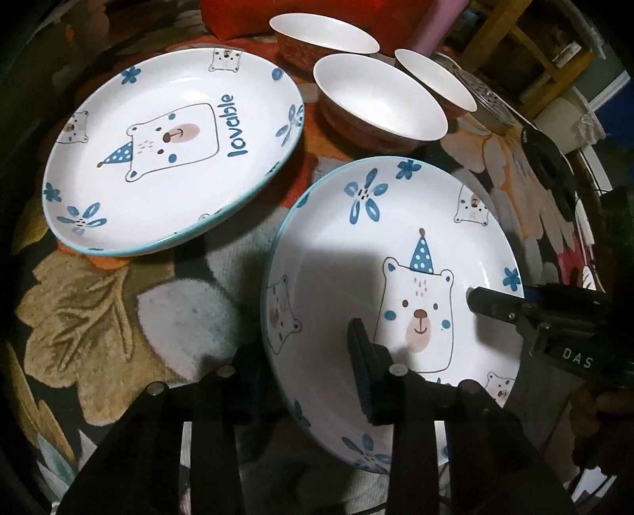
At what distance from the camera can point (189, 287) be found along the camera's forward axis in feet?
0.396

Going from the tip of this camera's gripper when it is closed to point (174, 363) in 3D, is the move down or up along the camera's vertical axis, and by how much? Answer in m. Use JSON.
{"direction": "down", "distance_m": 0.019}

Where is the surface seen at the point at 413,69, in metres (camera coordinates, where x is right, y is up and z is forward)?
(0.117, 0.234, 0.206)

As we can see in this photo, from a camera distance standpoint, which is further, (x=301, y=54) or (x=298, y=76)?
(x=298, y=76)

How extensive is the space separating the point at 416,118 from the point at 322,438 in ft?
0.746

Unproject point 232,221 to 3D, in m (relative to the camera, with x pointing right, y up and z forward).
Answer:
(-0.049, 0.025, 0.137)

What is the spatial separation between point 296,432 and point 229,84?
0.250m

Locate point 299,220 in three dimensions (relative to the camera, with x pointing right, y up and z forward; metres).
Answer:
(-0.008, 0.020, 0.111)

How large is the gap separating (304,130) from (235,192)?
81mm

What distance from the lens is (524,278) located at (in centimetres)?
19.7

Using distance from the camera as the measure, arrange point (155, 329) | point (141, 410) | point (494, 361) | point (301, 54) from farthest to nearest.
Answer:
point (301, 54) > point (494, 361) > point (155, 329) > point (141, 410)

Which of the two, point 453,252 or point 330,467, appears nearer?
point 330,467

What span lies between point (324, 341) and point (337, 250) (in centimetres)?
5.0

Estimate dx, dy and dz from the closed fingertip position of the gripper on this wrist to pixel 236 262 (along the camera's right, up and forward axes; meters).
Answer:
(-0.044, 0.036, 0.001)

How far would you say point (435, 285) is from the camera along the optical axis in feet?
0.492

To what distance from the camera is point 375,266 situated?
142 mm

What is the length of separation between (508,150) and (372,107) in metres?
0.296

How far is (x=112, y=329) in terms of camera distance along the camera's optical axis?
0.101 meters

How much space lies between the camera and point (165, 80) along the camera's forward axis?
132 millimetres

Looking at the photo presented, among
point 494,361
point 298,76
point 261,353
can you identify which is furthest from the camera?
point 298,76

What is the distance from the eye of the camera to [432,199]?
0.152m

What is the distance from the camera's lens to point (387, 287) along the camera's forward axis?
14.1 centimetres

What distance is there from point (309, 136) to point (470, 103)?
20.6 cm

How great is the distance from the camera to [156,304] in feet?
0.371

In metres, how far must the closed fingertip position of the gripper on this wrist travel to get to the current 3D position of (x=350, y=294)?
0.026

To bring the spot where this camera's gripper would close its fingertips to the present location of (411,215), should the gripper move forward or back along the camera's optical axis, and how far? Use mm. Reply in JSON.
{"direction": "forward", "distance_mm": 25}
